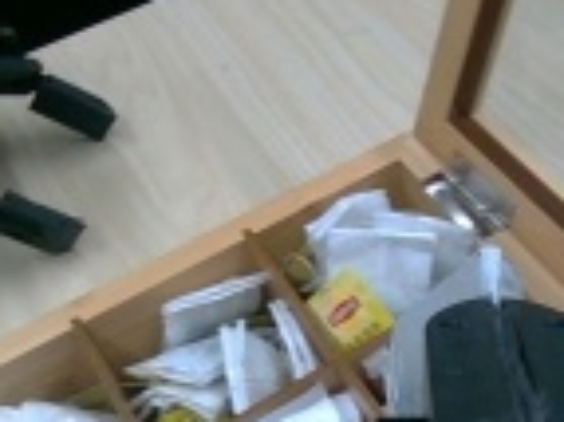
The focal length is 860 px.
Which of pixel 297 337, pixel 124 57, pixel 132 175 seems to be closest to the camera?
pixel 297 337

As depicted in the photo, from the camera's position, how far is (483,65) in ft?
1.058

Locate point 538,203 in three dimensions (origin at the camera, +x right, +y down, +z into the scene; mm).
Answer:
(92, -3, 300)

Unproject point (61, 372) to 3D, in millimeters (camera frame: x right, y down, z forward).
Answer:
(-81, 61, 330)

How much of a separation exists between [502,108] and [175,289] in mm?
141

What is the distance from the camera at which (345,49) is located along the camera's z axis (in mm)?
521

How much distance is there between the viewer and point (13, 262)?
454 millimetres

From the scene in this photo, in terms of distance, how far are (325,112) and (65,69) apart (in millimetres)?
169

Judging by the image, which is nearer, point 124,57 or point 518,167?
point 518,167

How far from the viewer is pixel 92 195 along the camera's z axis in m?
0.476

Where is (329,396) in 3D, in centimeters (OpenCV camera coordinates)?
(1.7, 6.4, 29.3)

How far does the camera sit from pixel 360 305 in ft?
1.035

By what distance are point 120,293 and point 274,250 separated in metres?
0.060

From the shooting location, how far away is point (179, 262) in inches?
13.08

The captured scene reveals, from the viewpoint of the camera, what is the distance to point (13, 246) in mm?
461

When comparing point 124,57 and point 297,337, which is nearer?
point 297,337

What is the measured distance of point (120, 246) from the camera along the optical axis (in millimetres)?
447

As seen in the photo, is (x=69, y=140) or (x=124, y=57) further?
(x=124, y=57)

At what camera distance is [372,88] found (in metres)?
0.492

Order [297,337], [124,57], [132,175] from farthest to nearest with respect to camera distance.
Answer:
[124,57]
[132,175]
[297,337]

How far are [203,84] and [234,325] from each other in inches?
8.81

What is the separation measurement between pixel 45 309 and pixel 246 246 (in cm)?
14.0

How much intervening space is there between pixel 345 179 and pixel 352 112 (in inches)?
5.72
